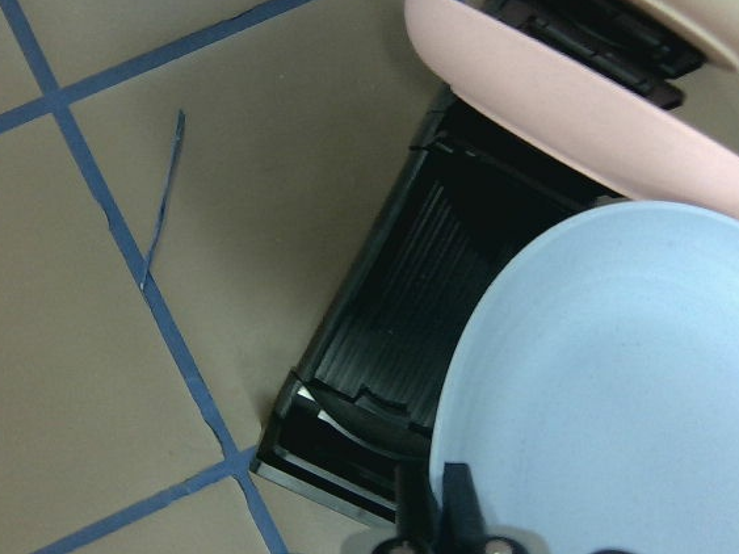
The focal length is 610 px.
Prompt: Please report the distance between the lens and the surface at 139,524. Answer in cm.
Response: 36.2

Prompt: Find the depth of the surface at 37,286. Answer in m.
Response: 0.344

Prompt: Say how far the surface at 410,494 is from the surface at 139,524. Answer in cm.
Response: 28.4

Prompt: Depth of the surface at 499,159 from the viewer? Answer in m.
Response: 0.338

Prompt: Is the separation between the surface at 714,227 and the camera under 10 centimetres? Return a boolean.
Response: False

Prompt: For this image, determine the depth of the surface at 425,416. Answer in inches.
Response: 13.7

